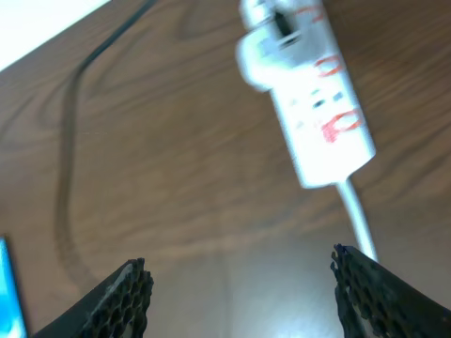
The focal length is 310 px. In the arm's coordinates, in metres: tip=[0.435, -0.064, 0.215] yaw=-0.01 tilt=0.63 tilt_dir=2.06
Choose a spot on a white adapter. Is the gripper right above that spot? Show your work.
White adapter: at (290, 61)
Going straight down, the gripper lands at: (304, 226)
Offset right in the image ≈ -0.003 m
Offset up in the image ≈ 0.148 m
Image right, in the arm's axes = (cos(yaw), sin(yaw)) = (cos(-0.01), sin(-0.01)) = (1.000, -0.010)
Image up, in the arm's axes = (-sin(yaw), cos(yaw)) = (0.010, 1.000)
Move = offset right × image right + offset up × image up = -0.003 × (1.000, -0.010) + 0.148 × (0.010, 1.000) = (-0.002, 0.148) m
Goal = tip + move = (0.435, -0.064) + (-0.002, 0.148) = (0.433, 0.084) m
Length of the move = √((-0.002)² + 0.148²) = 0.148 m
Lined up (within 0.02 m)? 0.148 ≥ 0.02, so no
